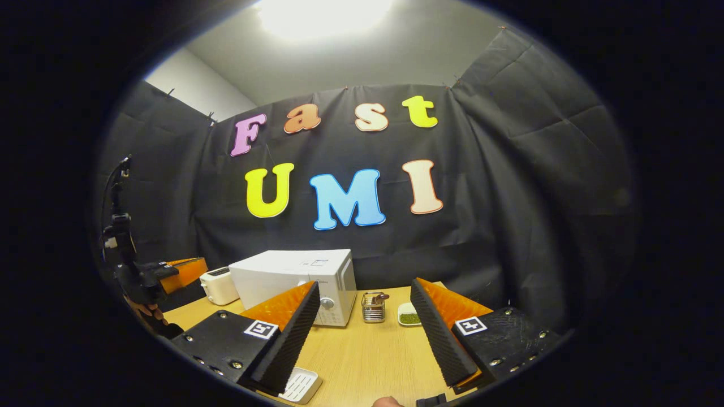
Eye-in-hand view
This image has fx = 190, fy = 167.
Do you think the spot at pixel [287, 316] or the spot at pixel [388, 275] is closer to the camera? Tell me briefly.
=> the spot at pixel [287, 316]
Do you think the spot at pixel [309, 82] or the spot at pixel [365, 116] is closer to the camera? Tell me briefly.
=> the spot at pixel [365, 116]
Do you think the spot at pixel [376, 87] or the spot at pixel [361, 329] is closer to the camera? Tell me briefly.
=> the spot at pixel [361, 329]
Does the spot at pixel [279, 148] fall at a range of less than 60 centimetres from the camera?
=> no
